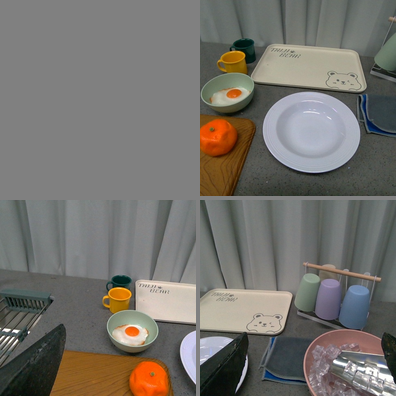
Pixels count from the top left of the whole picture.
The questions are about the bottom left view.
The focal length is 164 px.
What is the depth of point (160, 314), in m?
0.563
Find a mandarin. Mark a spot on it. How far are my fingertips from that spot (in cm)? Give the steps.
Where the fingertips would meet: at (133, 330), depth ≈ 10.2 cm
Mandarin: at (149, 379), depth ≈ 29.4 cm
Forward = object depth − fingertip depth = 29.4 − 10.2 = 19.2 cm
Right of the fingertips ≈ 4.8 cm
Down from the fingertips ≈ 12.6 cm
Distance = √(forward² + right² + down²) = √(19.2² + 4.8² + 12.6²) = 23.5 cm
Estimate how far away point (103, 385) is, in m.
0.337
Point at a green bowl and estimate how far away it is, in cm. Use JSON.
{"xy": [132, 349], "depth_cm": 38.0}
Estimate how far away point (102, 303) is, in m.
0.603
